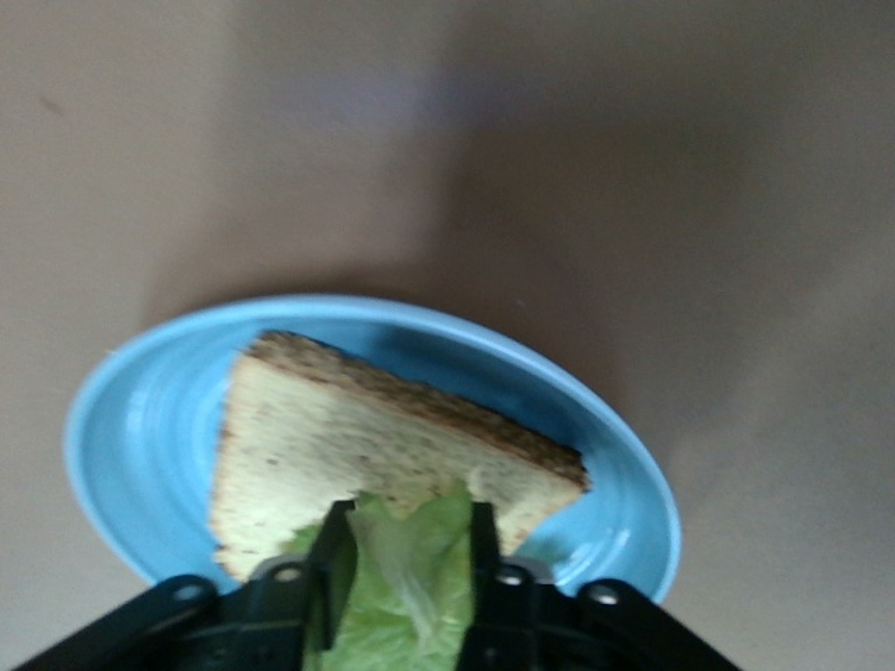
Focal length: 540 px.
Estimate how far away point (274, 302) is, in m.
0.15
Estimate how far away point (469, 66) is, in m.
0.11
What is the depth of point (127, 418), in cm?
17.5
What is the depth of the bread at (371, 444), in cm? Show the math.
Real size ≈ 9.4 cm
Opposite edges: (216, 460), (527, 429)
Size in pixels = √((527 - 216)² + (460 - 429)²) = 313 px
Distance = focal length · real size / size in pixels = 540 · 9.4 / 313 = 16.2 cm
